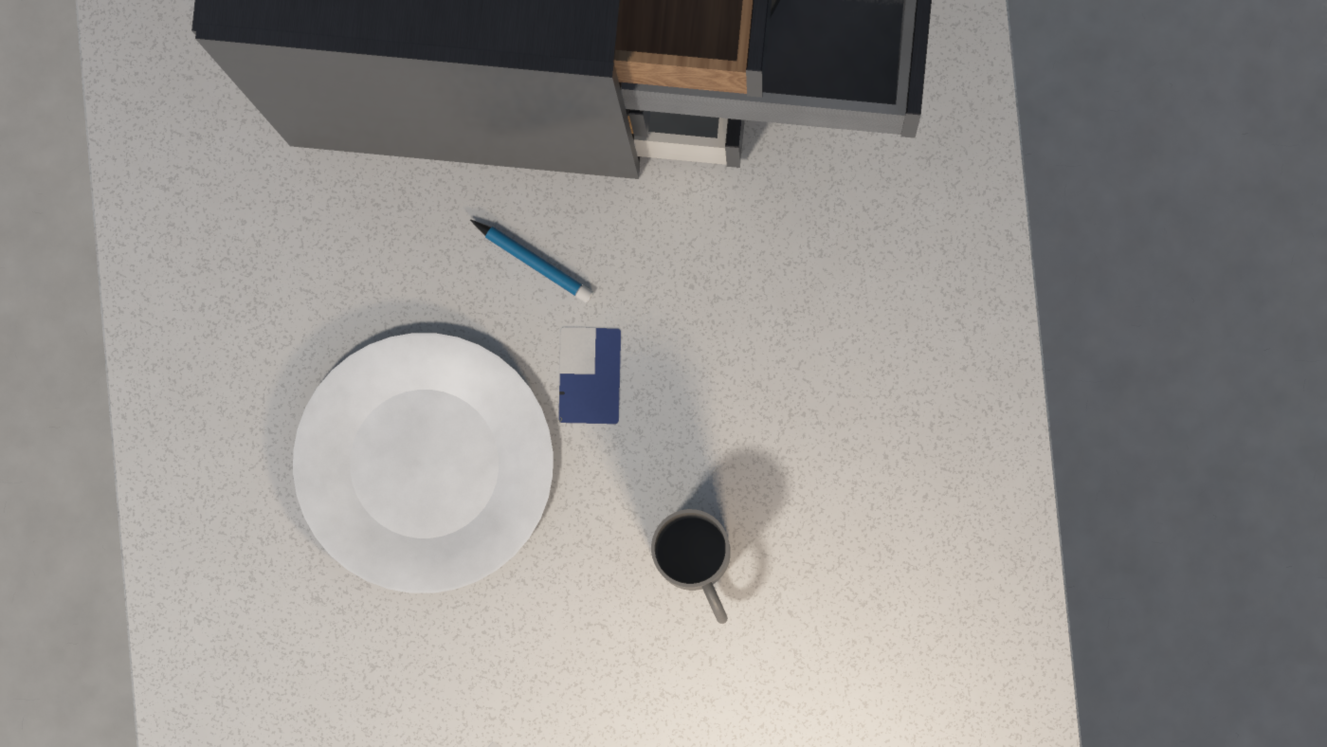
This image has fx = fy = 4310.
Point column 63, row 571 and the card seen at column 590, row 375: distance?
Close to 2.9 feet.
Work out how far the card seen at column 590, row 375 is from the camera's viewpoint.
12.7 feet, roughly.
If you measured straight from the mug seen at column 693, row 554 to the marker seen at column 535, row 262 with a ruler, what would you get?
I get 1.0 feet.
Give me the range from the camera to the plate seen at column 423, row 463.
Maybe 12.7 feet.
Please compute the straight-line distance between point column 364, row 131 and the plate seen at column 423, row 463.
approx 1.1 feet
